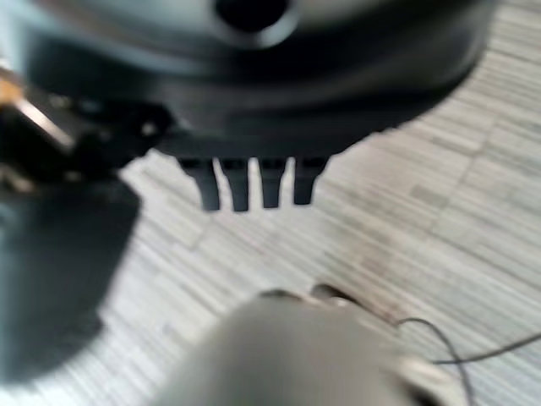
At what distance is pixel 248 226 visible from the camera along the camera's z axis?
66.0 cm

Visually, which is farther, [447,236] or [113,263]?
[447,236]

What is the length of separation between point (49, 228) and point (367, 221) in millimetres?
567

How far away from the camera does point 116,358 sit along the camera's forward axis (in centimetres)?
73.3

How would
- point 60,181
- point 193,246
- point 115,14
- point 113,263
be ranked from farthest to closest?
point 193,246 > point 113,263 > point 60,181 > point 115,14

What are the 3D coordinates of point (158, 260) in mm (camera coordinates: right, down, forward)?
(-321, 140, 735)

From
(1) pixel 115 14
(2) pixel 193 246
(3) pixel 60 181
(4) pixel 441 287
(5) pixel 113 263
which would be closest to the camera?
(1) pixel 115 14

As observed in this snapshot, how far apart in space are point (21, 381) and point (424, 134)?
2.200 ft

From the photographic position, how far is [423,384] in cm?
17.7

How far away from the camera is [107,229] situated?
0.255ft

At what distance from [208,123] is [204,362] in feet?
0.51

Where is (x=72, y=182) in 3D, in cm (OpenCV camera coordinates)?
(-5.1, -0.8, 6.6)

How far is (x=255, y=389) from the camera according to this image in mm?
139

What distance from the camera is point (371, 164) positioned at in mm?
578

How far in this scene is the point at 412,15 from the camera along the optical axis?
45 mm

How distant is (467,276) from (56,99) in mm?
636

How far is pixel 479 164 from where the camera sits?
20.20 inches

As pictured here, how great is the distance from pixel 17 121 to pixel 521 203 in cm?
68.6

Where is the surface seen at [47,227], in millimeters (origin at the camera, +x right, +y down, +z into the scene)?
(-61, 5, 71)

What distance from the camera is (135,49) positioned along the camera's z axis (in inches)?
1.82

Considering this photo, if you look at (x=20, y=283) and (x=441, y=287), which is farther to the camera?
(x=441, y=287)

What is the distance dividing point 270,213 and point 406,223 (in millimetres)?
305
